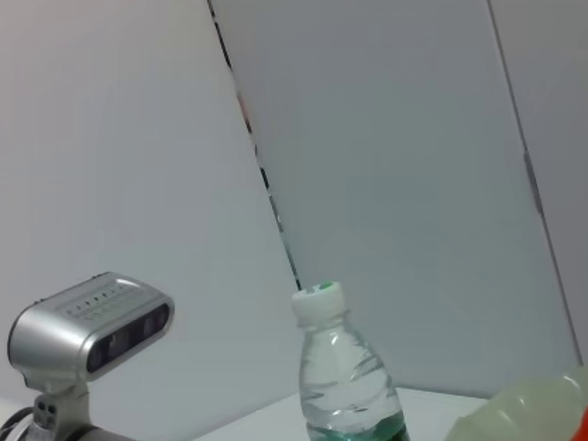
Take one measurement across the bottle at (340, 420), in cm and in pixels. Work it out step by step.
Real size ≈ 5.9 cm
Edges: (307, 430), (400, 403)
Apparent size = sqrt((400 - 307)^2 + (430 - 403)^2) = 97 px
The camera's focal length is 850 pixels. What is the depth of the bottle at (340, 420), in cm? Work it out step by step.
Depth = focal length * real size / apparent size = 850 * 5.9 / 97 = 51.7 cm
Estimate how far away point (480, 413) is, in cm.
59.5
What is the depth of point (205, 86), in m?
0.94
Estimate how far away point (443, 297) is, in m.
0.80
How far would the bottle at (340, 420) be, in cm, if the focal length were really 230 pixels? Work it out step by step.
Depth = focal length * real size / apparent size = 230 * 5.9 / 97 = 14.0 cm
